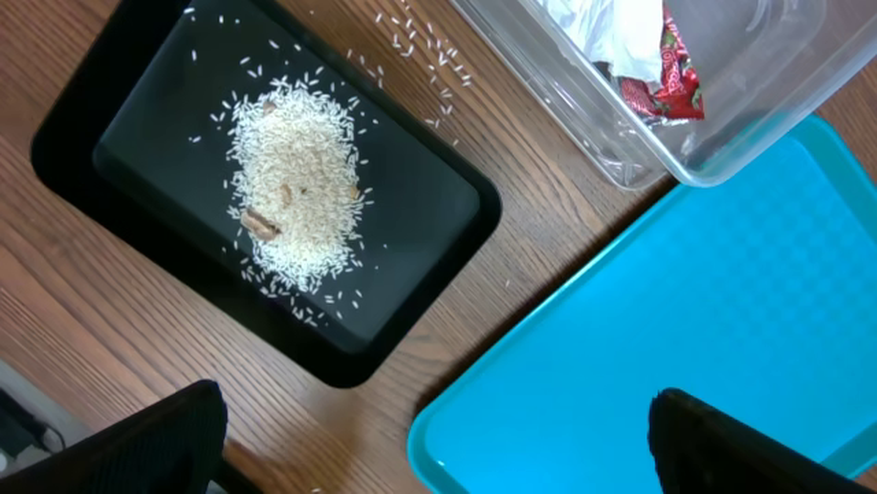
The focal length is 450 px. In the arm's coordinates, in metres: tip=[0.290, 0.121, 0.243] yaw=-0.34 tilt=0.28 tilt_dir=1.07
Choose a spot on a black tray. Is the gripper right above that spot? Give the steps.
Black tray: pixel (117, 158)
Spot straight below the gripper: (425, 233)
Error right in the picture ≈ -0.226 m
Error up in the picture ≈ 0.055 m
Picture right, in the arm's axes = (cos(yaw), sin(yaw)) = (cos(-0.34), sin(-0.34)) = (0.943, -0.333)
Picture up, in the arm's axes = (-sin(yaw), cos(yaw)) = (0.333, 0.943)
Move = error right × picture right + error up × picture up = -0.226 × (0.943, -0.333) + 0.055 × (0.333, 0.943) = (-0.195, 0.127) m
New position = tip + move = (0.290, 0.121) + (-0.195, 0.127) = (0.095, 0.248) m
Distance to move = √((-0.195)² + 0.127²) = 0.233 m
Lined up (within 0.02 m)? 0.233 ≥ 0.02, so no
